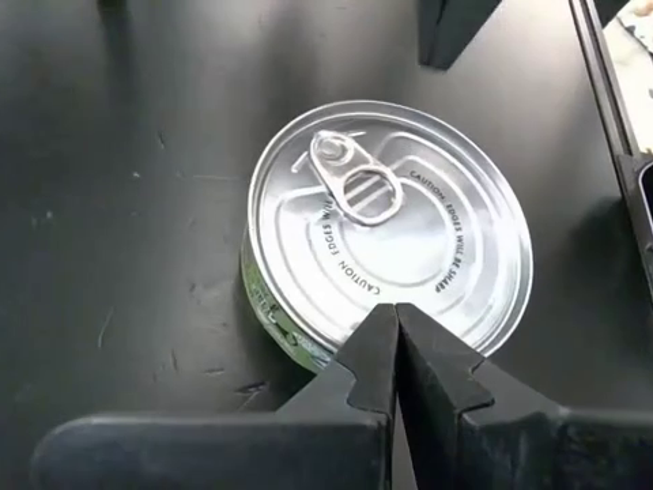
How far away from the viewer does point (x=411, y=242) sit? Roughly is fine.
=> 0.12 metres.
How far away from the viewer does point (x=131, y=121) sit? Roughly is fine.
=> 0.15 metres.
How far away from the viewer does point (x=27, y=342) sit? Roughly is fine.
=> 0.12 metres.
How far away from the viewer does point (x=384, y=403) sit? Roughly is fine.
=> 0.06 metres.
How far away from the viewer does point (x=363, y=174) sit? Roughly is fine.
=> 0.13 metres.
How far away from the viewer does point (x=295, y=304) sit? Roughly is fine.
=> 0.11 metres.
